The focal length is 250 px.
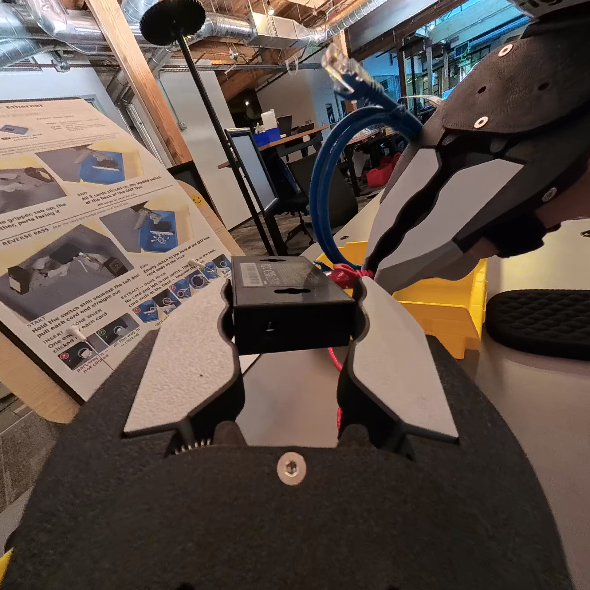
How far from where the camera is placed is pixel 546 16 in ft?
0.383

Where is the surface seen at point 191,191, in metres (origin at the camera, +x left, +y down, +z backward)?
(0.182, -0.181, -0.435)

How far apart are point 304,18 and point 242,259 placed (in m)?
6.984

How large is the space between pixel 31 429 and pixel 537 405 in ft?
9.047

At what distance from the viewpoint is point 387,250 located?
0.539 ft

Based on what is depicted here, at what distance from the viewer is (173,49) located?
289.3 cm

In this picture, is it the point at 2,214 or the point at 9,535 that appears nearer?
the point at 2,214

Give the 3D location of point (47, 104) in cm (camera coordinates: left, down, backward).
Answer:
(39.5, -30.4, -39.5)

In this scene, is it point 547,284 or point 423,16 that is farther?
point 423,16

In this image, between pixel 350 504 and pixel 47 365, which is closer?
pixel 350 504

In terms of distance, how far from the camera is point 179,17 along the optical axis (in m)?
1.462

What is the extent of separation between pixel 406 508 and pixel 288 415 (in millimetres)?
341

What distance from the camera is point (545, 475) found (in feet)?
0.729

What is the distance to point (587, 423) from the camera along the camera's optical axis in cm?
24.3

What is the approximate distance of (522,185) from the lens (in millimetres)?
108

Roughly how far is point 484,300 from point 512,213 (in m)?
0.312

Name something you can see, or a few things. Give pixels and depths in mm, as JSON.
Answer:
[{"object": "black mat", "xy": [539, 322], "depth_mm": 331}, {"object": "black switch", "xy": [287, 306], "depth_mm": 102}, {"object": "instruction board", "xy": [80, 255], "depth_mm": 315}]

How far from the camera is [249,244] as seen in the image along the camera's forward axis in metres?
4.082
